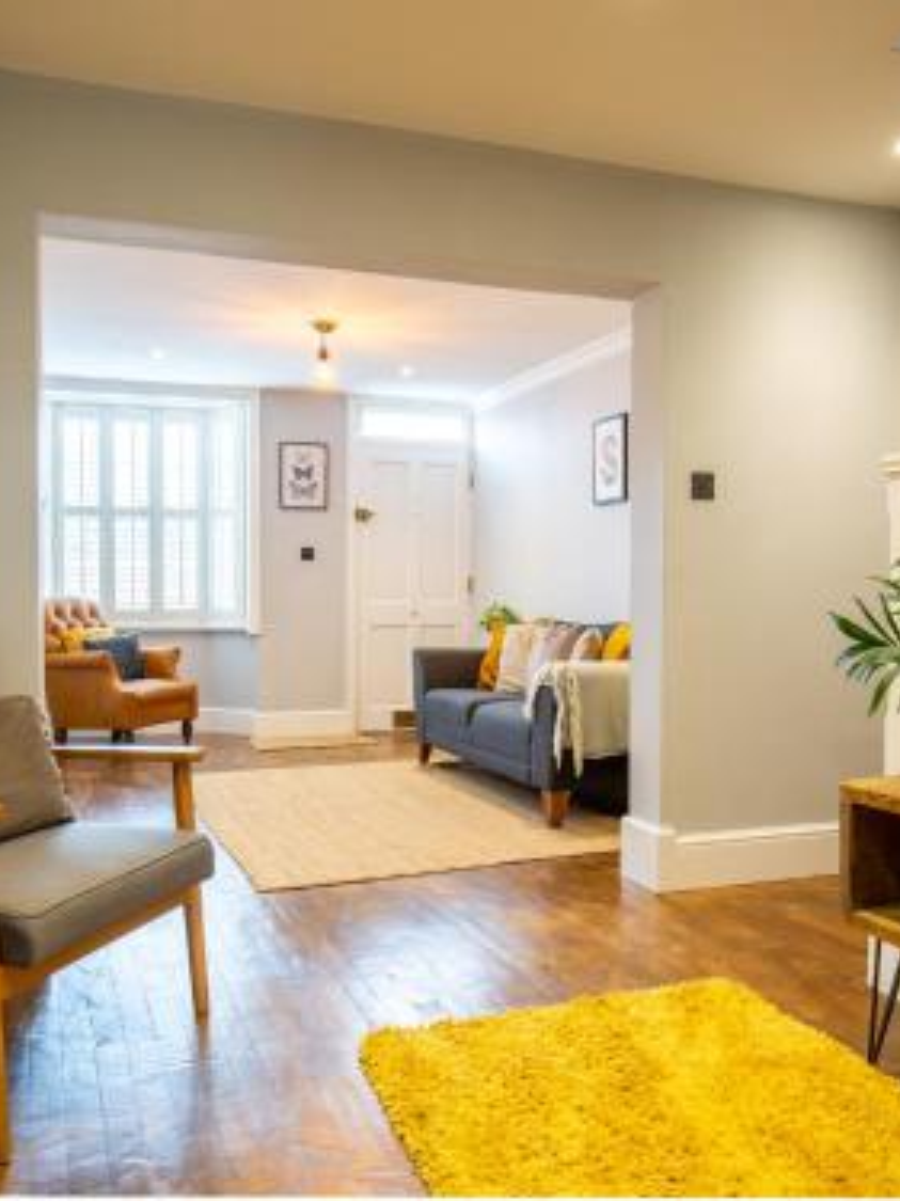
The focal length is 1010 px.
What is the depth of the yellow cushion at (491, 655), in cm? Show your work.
Opposite edges: (499, 621), (484, 688)
True span ≈ 39.0 cm
Span in pixels = √((499 − 484)² + (688 − 621)²) = 69 px
Distance = focal length × true span ÷ span in pixels = 1010 × 39.0 ÷ 69 = 570.9 cm
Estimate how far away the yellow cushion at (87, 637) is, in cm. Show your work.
Opposite edges: (57, 637), (113, 630)
True span ≈ 34.4 cm
Span in pixels = √((113 − 57)² + (637 − 630)²) = 56 px
Distance = focal length × true span ÷ span in pixels = 1010 × 34.4 ÷ 56 = 620.4 cm
